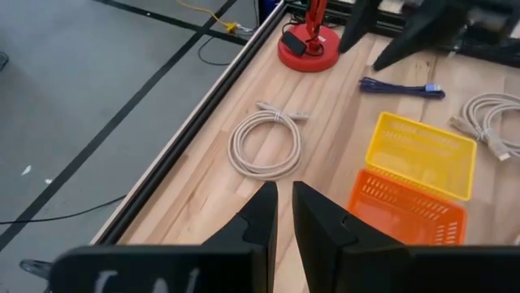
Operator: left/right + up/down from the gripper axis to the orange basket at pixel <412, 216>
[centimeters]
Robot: 23.0 to the right, then 18.8 down
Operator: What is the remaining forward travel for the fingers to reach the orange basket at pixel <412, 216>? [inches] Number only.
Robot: 10.3
